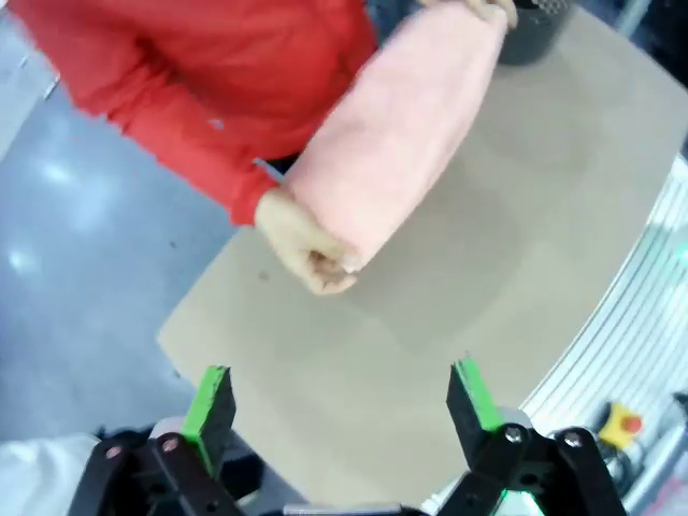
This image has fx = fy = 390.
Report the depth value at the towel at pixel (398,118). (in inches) about 18.6 inches
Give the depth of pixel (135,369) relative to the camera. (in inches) about 67.2 inches
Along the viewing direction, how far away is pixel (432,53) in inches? about 18.1 inches
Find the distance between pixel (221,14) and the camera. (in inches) about 16.1 inches
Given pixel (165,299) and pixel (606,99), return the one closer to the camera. pixel (606,99)
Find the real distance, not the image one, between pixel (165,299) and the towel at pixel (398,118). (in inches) about 62.7 inches
